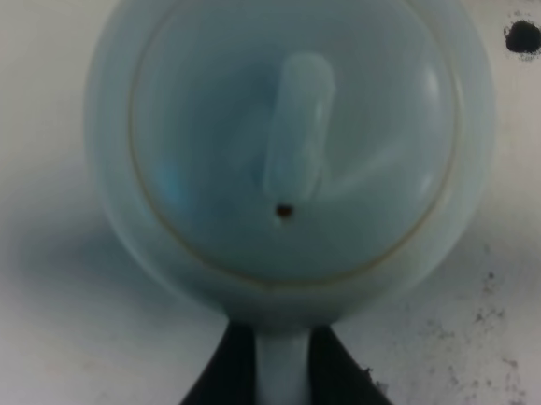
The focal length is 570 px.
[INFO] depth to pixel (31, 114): 15.4 centimetres
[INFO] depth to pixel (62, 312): 16.1 centimetres
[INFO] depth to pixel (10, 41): 15.1 centimetres
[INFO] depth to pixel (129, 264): 15.8 centimetres
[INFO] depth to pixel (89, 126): 15.1 centimetres
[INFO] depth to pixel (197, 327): 16.0 centimetres
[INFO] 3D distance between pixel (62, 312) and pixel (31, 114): 5.6 centimetres
